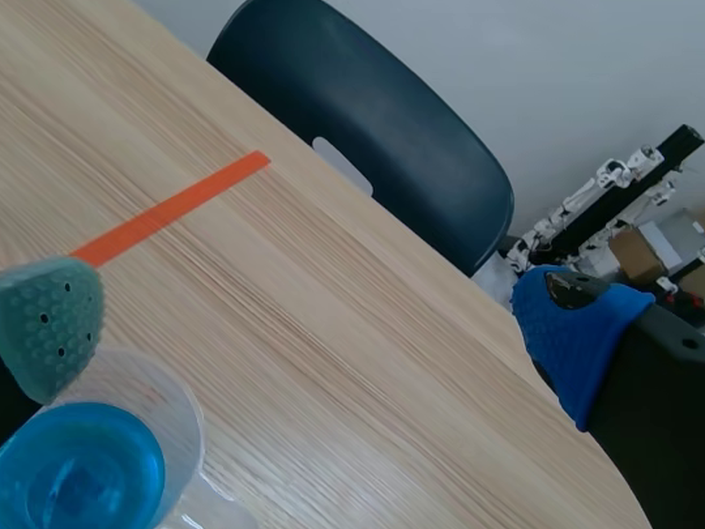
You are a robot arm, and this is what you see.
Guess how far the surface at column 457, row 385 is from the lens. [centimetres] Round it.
approximately 46 centimetres
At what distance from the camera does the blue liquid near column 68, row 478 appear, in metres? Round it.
approximately 0.27 metres
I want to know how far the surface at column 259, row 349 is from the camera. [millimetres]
approximately 386 millimetres
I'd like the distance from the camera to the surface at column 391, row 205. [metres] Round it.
approximately 0.66 metres
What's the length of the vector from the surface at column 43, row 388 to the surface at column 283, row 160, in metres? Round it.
approximately 0.46 metres
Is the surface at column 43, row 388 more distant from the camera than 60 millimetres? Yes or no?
yes
